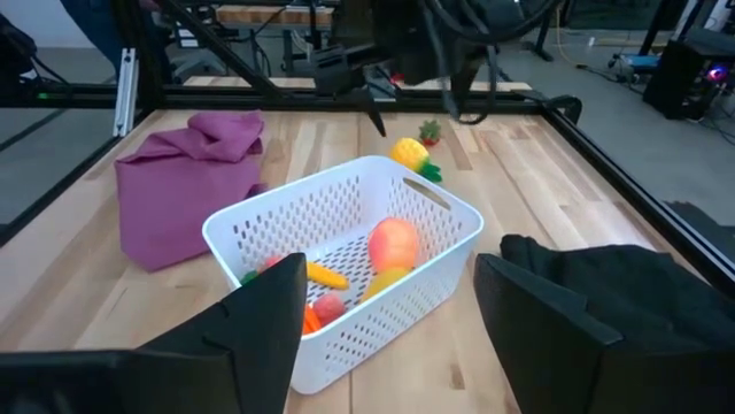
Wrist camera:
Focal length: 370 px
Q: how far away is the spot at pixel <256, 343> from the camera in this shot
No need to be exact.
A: Seen from the camera, the spot at pixel <256, 343> lies at a depth of 7 cm.
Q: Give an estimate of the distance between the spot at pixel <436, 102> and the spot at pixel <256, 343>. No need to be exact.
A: A straight line from the spot at pixel <436, 102> to the spot at pixel <256, 343> would be 69 cm long.
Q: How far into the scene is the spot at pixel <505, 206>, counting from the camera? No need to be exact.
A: The distance between the lens and the spot at pixel <505, 206> is 47 cm.
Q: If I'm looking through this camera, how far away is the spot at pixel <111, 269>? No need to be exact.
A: The spot at pixel <111, 269> is at a depth of 36 cm.
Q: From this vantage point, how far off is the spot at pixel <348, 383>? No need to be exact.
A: In camera coordinates, the spot at pixel <348, 383> has a depth of 28 cm.
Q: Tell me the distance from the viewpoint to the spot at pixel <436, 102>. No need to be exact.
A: In this image, the depth of the spot at pixel <436, 102> is roughly 70 cm.
